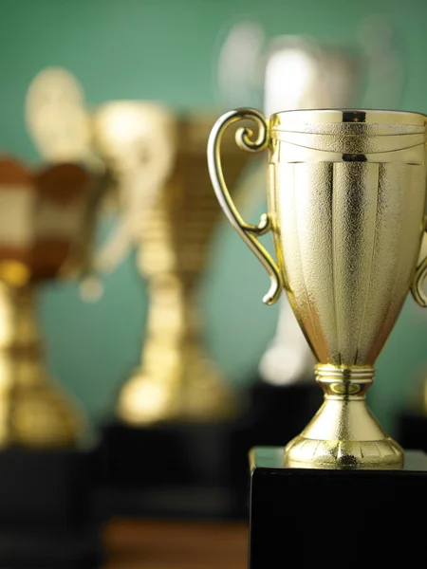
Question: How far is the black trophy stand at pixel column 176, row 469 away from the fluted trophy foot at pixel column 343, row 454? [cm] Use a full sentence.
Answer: The distance from the black trophy stand at pixel column 176, row 469 to the fluted trophy foot at pixel column 343, row 454 is 33.2 cm.

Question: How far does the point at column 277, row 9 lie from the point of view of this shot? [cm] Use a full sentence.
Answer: The camera sees the point at column 277, row 9 at a depth of 112.2 cm.

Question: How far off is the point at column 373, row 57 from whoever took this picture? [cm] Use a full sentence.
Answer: The point at column 373, row 57 lies at roughly 102.8 cm from the camera.

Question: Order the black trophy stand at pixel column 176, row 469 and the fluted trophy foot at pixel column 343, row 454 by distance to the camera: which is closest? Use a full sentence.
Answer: Of the black trophy stand at pixel column 176, row 469 and the fluted trophy foot at pixel column 343, row 454, the shallower in depth is the fluted trophy foot.

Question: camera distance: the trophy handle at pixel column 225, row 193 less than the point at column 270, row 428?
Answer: Yes

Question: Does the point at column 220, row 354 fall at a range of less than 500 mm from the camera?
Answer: No

